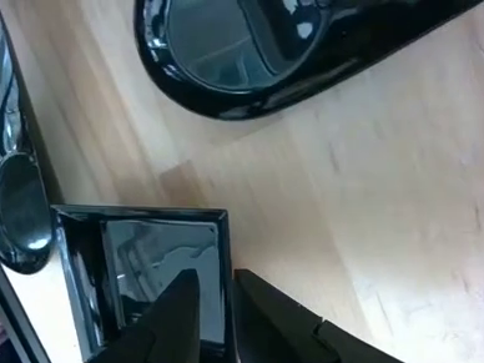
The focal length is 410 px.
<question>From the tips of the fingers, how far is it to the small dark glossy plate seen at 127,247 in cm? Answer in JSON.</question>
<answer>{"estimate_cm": 3.8}</answer>
